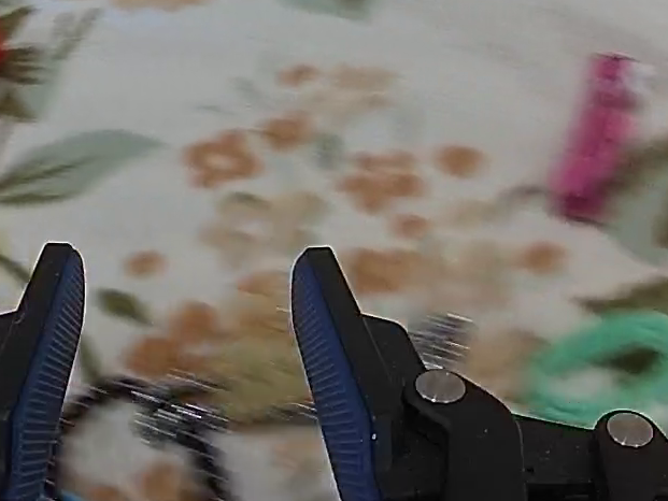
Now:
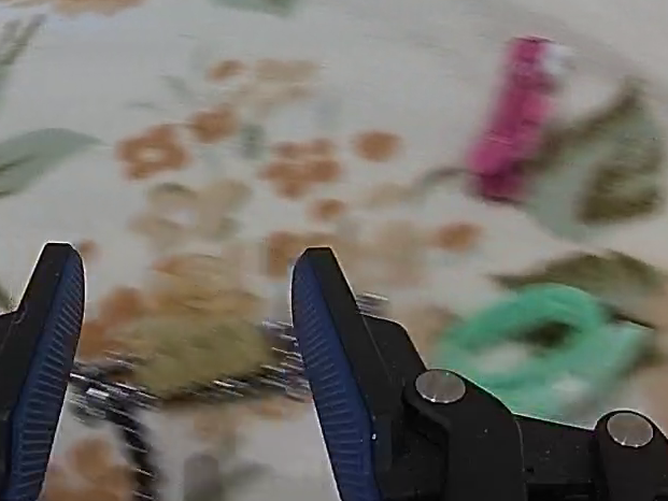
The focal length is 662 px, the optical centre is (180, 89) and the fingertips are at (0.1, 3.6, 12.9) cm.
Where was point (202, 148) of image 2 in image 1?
[275, 157]
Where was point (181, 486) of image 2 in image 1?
out of view
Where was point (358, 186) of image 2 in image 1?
[441, 202]
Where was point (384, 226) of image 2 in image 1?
[468, 245]
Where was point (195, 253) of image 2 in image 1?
[273, 269]
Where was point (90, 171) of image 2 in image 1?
[154, 176]
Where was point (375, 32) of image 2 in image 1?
[453, 41]
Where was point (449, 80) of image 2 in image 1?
[528, 94]
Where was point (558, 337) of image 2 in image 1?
[646, 365]
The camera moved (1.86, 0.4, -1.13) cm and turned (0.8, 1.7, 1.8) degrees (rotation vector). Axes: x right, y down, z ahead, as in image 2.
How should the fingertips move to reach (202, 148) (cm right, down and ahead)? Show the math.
Same point in image 1: (275, 157)
Lens distortion: small
With the camera's turn undone = (275, 157) rotated by (-0.8, -1.7, -1.8) degrees = (257, 163)
Parallax in x = 257 - 202 = 55 px
Pixels from centre = 257 - 180 = 77 px
Depth = (focal length * move right - pixels from centre * move ahead) / parallax = (662 * 1.86 - 77 * (-1.13)) / 55 = (1231.32 - (-87.01)) / 55 = 1318.33 / 55 = 24.0 cm
Right of the camera = (x - centre x) * depth / focal length = (202 - 180) * 24.0 / 662 = 0.8 cm
Down from the camera = (y - centre y) * depth / focal length = (148 - 89) * 24.0 / 662 = 2.1 cm
From the fingertips = (right, down, depth) - fingertips = (0.8, 2.1, 24.0) - (0.1, 3.6, 12.9) = (0.7, -1.5, 11.1) cm
Would closing now pinch that exact spot? no
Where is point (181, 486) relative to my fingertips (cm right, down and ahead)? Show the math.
Same point in image 1: out of view, so can't triangulate
Depth: about 15.3 cm
Right of the camera: about 0.0 cm
Down from the camera: about 10.5 cm
From the fingertips = (right, down, depth) - fingertips = (0.0, 10.5, 15.3) - (0.1, 3.6, 12.9) = (-0.1, 6.9, 2.4) cm
Would closing now pinch that exact spot? no
